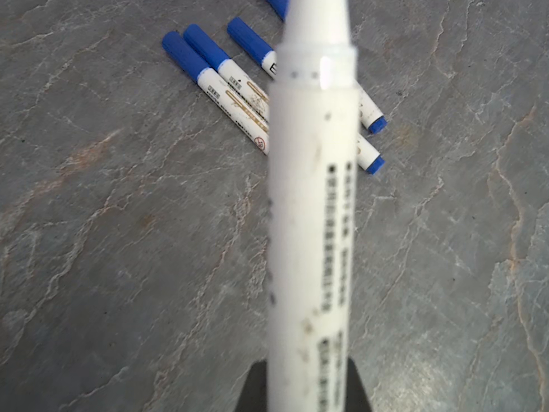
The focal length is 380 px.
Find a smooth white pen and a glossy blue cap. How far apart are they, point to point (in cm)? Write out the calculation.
Smooth white pen: at (187, 58), depth ≈ 24.0 cm
Glossy blue cap: at (239, 30), depth ≈ 25.9 cm
Difference across the image ≈ 3.8 cm
Depth difference = 25.9 − 24.0 = 1.9 cm
Total distance = √(difference across the image² + depth difference²) = √(3.8² + 1.9²) = 4.2 cm
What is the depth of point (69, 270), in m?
0.19
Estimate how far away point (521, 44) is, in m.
0.34
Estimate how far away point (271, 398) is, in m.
0.06
